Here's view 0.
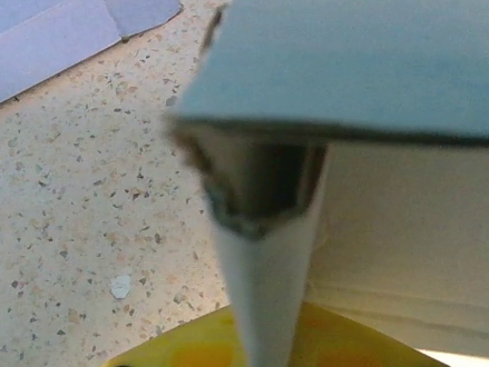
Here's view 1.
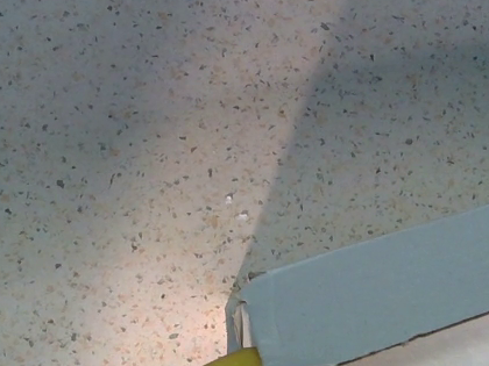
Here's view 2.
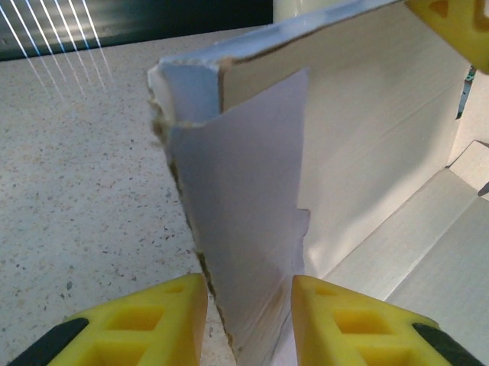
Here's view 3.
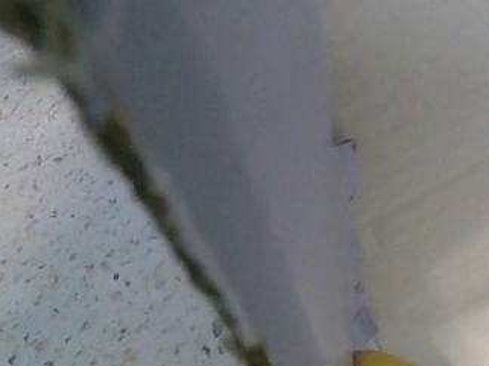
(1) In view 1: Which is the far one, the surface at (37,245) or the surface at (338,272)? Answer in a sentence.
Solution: It would be the surface at (37,245).
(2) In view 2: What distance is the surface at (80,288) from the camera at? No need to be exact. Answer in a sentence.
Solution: I'd say 17 centimetres.
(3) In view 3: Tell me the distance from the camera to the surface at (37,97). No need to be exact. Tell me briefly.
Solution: 27 centimetres, roughly.
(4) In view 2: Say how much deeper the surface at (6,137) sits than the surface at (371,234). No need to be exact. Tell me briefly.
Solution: Something like 10 centimetres.
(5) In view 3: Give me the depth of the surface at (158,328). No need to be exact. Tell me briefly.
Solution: Depth: 17 centimetres.
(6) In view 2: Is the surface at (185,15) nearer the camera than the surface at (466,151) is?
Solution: no
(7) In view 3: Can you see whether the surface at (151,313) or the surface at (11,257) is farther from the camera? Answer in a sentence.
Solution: The surface at (11,257) lies farther out.
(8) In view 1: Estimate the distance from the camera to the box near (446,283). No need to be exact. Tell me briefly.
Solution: Close to 9 centimetres.
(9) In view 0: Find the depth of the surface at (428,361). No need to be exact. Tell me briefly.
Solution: Roughly 6 centimetres.
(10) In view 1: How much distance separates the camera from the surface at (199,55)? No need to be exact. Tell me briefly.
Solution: Estimated at 23 centimetres.
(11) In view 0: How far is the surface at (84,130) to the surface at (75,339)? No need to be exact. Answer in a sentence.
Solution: I get 8 centimetres.
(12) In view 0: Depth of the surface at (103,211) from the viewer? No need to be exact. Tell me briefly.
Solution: Depth: 16 centimetres.
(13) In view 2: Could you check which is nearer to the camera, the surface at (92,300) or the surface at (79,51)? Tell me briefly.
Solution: Should be the surface at (92,300).
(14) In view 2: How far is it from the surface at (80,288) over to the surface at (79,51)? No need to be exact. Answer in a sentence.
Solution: It comes to 45 centimetres.
